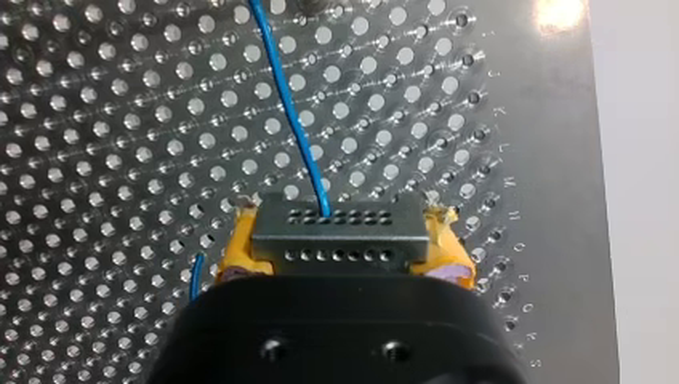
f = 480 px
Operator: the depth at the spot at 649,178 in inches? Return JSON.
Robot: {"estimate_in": 10.5}
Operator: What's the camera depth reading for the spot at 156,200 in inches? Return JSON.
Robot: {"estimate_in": 11.6}
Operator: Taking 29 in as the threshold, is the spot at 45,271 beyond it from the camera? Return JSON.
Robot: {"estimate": false}
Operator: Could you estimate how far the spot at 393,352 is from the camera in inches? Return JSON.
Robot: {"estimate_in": 2.9}
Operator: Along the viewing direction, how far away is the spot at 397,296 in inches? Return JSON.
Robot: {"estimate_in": 3.2}
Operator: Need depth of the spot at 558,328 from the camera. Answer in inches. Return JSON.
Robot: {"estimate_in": 11.6}
